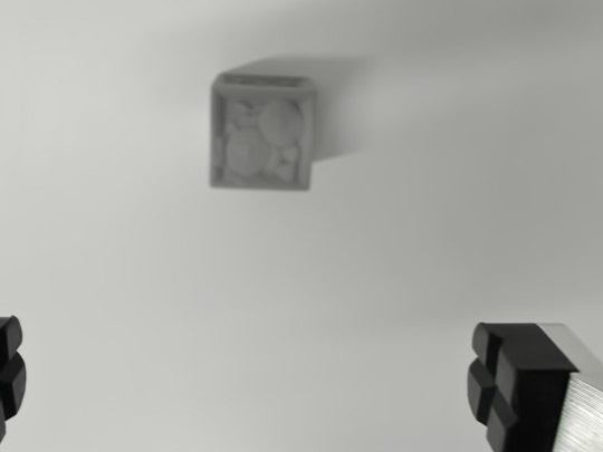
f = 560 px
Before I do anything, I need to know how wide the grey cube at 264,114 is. 5.2 cm
